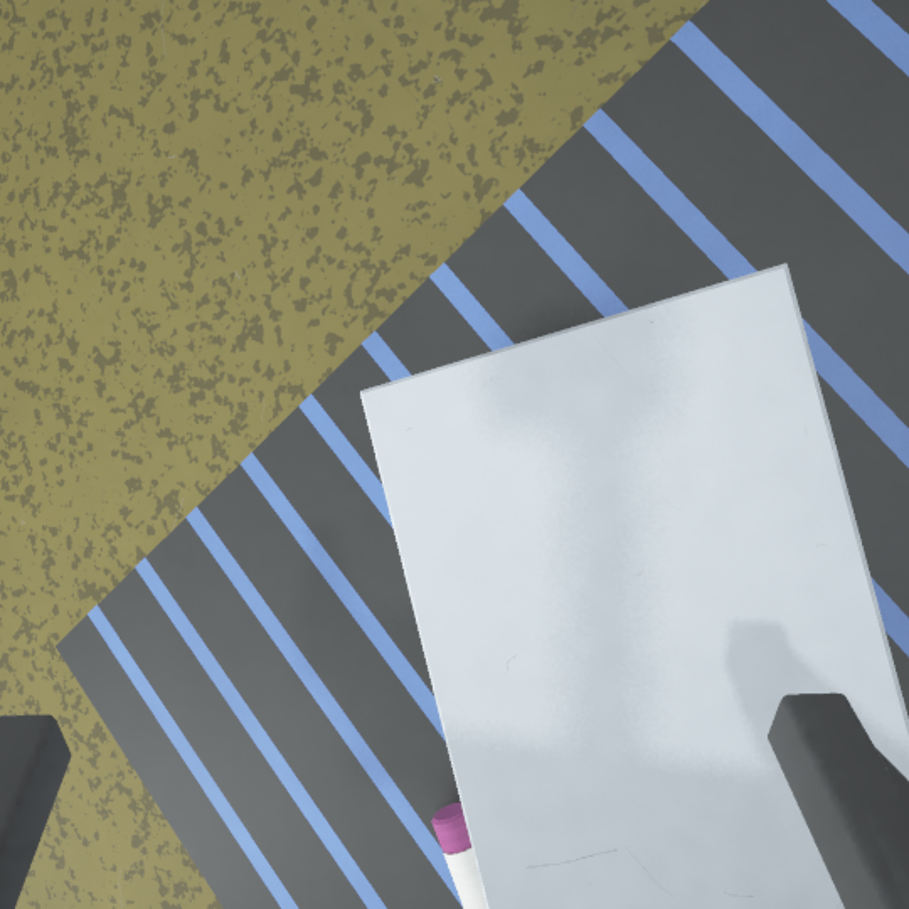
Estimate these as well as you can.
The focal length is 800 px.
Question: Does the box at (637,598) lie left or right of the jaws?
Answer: right

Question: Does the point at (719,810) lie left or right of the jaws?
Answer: right

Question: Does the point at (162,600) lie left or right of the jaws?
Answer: left

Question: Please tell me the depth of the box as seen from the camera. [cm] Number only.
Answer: 15.4

